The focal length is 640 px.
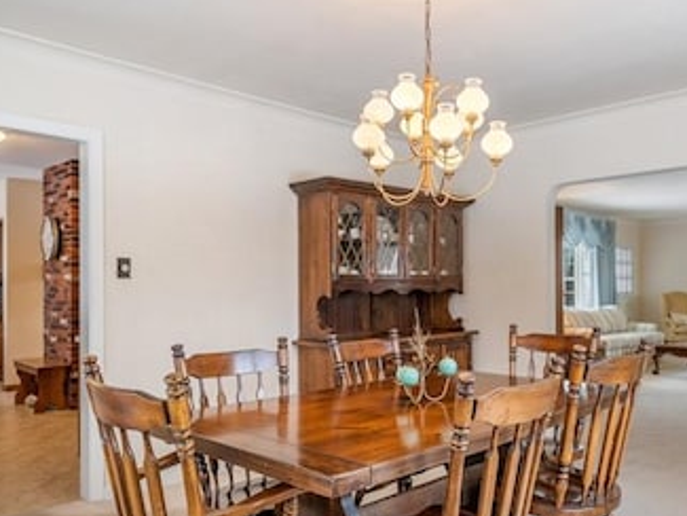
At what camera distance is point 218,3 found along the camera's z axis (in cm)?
298

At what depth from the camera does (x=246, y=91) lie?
431cm

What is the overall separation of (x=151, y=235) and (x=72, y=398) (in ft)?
10.2

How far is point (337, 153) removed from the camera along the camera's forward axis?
502 centimetres

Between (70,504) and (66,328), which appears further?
(66,328)

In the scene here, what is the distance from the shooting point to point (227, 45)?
3487 millimetres

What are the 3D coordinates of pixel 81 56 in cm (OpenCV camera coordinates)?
(-140, -108, 367)

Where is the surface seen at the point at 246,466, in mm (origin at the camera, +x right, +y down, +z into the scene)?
(-268, 585, 1803)

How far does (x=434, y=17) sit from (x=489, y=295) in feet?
8.97

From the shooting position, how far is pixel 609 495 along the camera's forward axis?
224 centimetres

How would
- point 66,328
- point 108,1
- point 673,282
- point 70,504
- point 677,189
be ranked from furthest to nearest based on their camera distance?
point 673,282, point 677,189, point 66,328, point 70,504, point 108,1

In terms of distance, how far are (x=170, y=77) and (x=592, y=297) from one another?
8782mm

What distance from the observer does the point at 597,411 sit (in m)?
2.06

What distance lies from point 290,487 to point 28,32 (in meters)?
2.74

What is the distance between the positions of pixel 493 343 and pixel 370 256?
1350mm

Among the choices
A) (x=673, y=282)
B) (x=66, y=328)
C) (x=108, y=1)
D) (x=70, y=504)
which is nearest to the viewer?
(x=108, y=1)

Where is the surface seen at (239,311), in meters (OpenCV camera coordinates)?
(-0.68, 0.37, 4.34)

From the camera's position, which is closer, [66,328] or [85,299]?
[85,299]

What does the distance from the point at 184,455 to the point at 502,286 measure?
4004 millimetres

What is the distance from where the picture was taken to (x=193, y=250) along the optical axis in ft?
13.5

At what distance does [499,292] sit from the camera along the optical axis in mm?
5171

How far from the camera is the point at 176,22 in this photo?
126 inches

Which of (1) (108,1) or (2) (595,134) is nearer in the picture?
(1) (108,1)
